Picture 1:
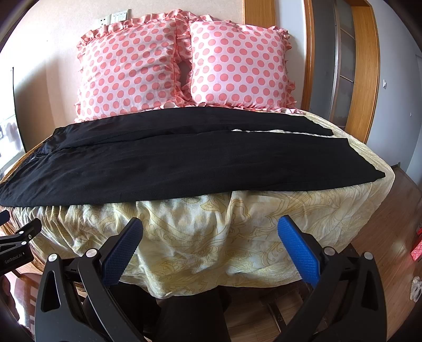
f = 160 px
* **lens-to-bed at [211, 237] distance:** 5.9 inches
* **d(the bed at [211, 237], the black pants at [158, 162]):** 4.9 inches
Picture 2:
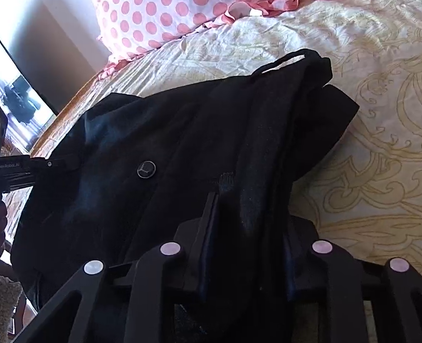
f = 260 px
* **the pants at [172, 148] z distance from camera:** 7.0 inches
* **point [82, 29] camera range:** 27.6 inches
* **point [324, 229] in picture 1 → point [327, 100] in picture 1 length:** 63.8 inches
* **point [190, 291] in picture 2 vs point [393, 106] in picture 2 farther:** Point [393, 106] in picture 2
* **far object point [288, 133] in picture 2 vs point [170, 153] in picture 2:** Point [170, 153] in picture 2
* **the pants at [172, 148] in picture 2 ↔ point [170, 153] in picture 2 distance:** 0.2 inches
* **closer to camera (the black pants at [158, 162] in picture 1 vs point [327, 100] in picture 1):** The black pants at [158, 162] in picture 1
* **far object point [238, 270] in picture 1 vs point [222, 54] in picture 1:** Point [222, 54] in picture 1
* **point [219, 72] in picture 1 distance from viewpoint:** 18.9 inches
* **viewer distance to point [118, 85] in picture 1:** 18.0 inches
